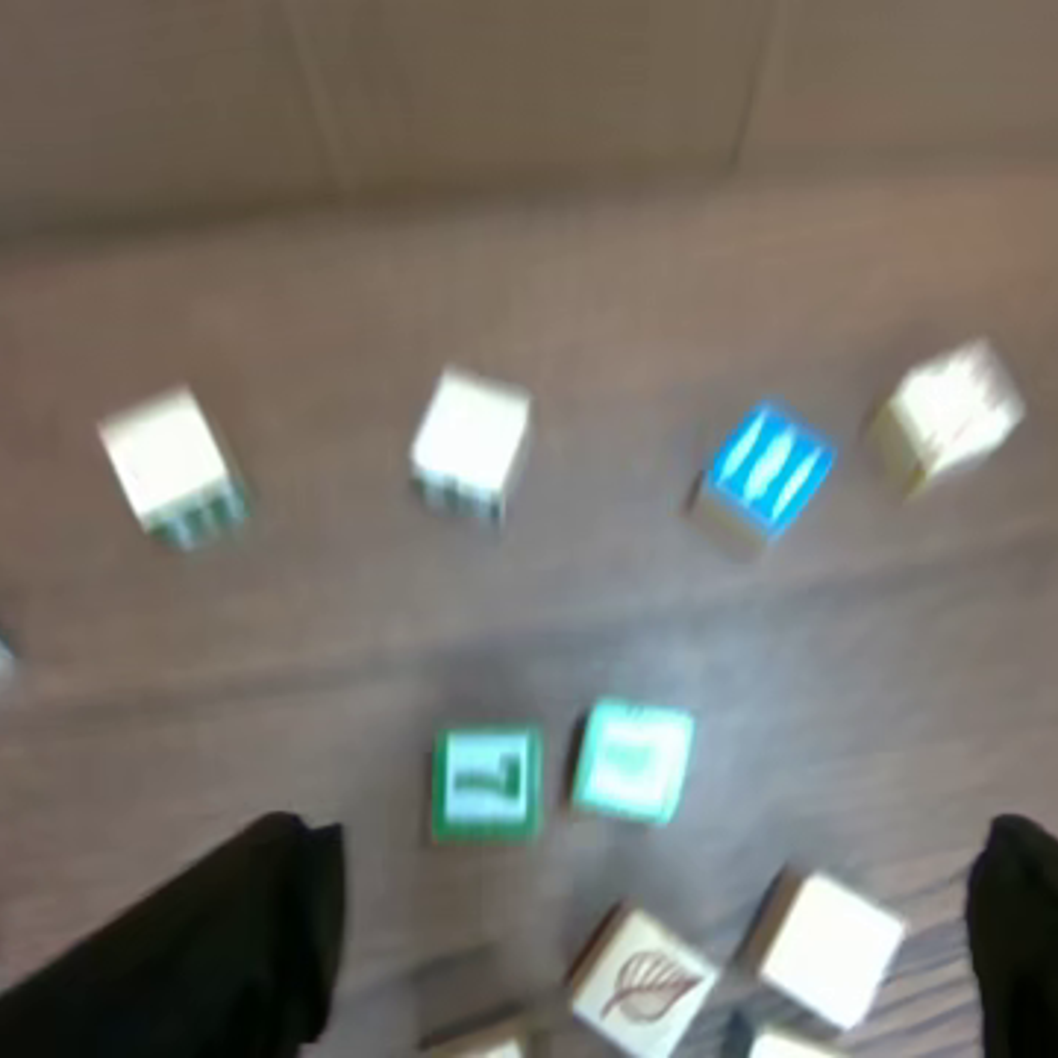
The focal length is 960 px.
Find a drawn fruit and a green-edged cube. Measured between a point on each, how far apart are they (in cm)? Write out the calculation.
Drawn fruit: pixel (656, 983), depth ~ 25.4 cm
Green-edged cube: pixel (486, 777), depth ~ 26.6 cm
Difference across the image ~ 7.0 cm
Depth difference = 26.6 - 25.4 = 1.2 cm
Straight-line distance = sqrt(difference across the image**2 + depth difference**2) = sqrt(7.0**2 + 1.2**2) = 7.1 cm
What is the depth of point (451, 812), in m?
0.263
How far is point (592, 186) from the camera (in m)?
0.359
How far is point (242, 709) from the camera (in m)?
0.297
